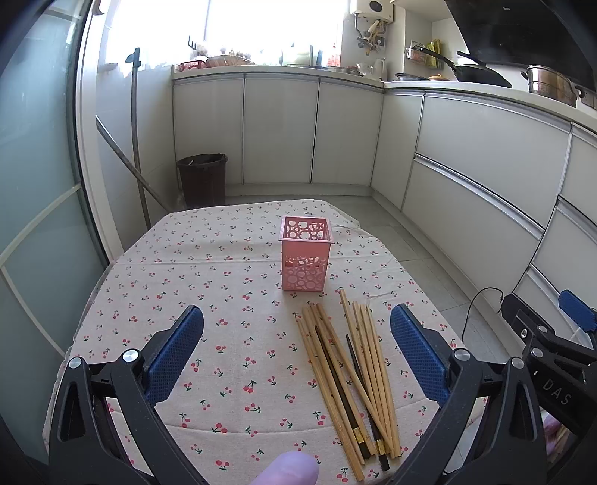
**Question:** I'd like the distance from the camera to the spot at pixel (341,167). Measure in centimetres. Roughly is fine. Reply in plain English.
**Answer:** The depth of the spot at pixel (341,167) is 134 centimetres.

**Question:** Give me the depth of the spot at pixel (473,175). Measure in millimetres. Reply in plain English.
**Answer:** The spot at pixel (473,175) sits 624 millimetres from the camera.

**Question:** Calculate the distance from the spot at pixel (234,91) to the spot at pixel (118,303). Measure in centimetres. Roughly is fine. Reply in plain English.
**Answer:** The direct distance between the spot at pixel (234,91) and the spot at pixel (118,303) works out to 113 centimetres.

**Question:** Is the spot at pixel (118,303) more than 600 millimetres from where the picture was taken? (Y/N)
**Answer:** N

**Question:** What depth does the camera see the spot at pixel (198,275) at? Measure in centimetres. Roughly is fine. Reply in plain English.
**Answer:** The spot at pixel (198,275) is at a depth of 38 centimetres.

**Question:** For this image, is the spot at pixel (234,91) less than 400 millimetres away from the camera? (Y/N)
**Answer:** N

